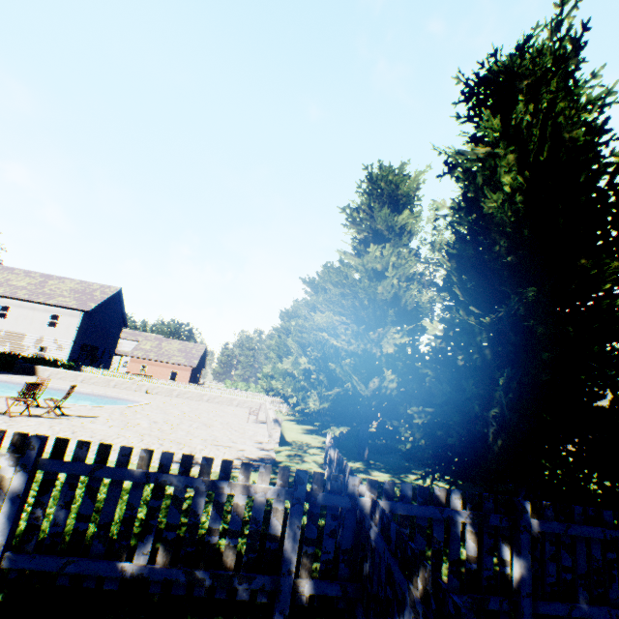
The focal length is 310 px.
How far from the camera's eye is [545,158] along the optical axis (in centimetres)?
568

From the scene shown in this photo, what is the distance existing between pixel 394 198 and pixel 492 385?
10467 millimetres

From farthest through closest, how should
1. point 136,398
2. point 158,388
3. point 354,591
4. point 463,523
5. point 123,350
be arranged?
point 123,350
point 158,388
point 136,398
point 463,523
point 354,591

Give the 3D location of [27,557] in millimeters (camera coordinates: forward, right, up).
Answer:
(2832, -2580, -2270)

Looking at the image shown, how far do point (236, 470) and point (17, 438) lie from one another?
5761 millimetres

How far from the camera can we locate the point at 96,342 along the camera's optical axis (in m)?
37.8

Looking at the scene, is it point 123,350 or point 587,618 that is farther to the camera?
point 123,350

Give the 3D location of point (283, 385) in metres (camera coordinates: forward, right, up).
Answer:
(20.98, -1.74, -5.15)

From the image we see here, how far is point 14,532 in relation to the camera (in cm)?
288

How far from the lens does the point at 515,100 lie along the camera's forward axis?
25.6 ft

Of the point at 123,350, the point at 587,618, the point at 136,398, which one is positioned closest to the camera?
the point at 587,618

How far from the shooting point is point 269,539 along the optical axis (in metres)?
3.21

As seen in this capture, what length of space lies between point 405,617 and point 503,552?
2.19m

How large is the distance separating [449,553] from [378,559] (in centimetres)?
118

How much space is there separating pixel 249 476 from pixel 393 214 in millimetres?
12299

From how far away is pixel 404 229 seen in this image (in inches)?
552

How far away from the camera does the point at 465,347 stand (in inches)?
265

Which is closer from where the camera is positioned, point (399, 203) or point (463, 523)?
point (463, 523)

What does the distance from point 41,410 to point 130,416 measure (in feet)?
9.96

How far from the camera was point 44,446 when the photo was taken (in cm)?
307

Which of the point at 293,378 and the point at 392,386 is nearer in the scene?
the point at 392,386

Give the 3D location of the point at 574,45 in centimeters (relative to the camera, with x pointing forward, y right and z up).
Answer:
(654, 559, 557)

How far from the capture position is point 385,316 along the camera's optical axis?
12.3m
